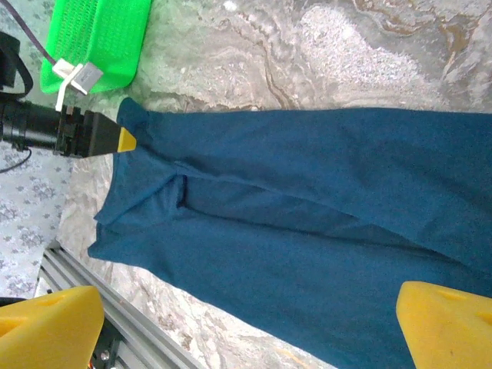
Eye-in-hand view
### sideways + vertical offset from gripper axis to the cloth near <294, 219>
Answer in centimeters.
Go 4.5 centimeters right and 7.9 centimeters down.

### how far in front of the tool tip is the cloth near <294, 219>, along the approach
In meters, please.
0.174 meters in the pointing direction.

